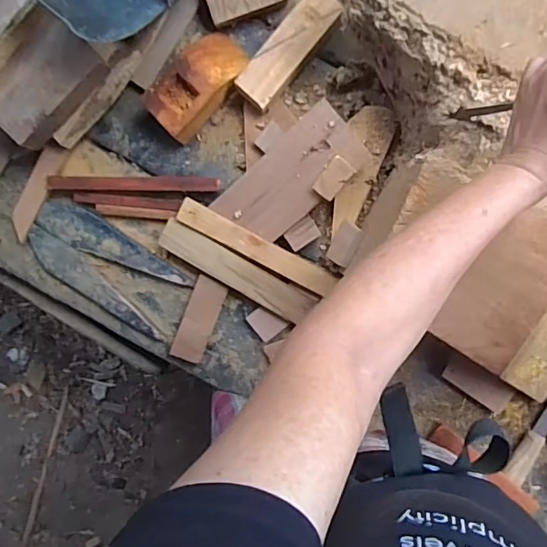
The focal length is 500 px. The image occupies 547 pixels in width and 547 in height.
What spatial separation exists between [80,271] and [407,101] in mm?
458

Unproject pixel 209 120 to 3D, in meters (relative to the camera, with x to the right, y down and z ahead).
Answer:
(-0.082, -0.196, 0.653)

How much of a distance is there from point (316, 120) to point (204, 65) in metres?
0.15

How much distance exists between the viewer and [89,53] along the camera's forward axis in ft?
1.93

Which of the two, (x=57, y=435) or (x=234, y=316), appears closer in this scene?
(x=234, y=316)

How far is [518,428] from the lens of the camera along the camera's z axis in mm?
648

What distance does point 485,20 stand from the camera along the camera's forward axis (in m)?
0.48

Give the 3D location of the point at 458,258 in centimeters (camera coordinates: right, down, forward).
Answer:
(12.9, -1.0, 34.7)

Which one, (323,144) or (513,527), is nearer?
(513,527)

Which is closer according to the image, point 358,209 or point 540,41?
point 540,41

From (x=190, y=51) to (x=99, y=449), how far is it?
111.9 centimetres

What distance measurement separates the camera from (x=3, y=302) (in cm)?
130.5

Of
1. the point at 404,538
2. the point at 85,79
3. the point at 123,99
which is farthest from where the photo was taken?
the point at 123,99

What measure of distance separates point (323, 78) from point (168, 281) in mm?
328

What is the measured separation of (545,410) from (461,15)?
19.16 inches

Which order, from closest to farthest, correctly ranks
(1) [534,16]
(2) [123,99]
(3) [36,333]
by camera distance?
1. (1) [534,16]
2. (2) [123,99]
3. (3) [36,333]

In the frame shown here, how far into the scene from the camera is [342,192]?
0.63m

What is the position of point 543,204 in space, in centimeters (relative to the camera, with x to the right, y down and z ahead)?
(26.3, -6.6, 48.3)

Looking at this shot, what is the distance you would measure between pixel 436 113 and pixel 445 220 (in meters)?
0.22

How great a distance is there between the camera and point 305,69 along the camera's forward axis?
63.8cm

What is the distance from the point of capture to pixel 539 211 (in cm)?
48.3

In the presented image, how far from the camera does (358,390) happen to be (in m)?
0.29

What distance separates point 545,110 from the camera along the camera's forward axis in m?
0.37
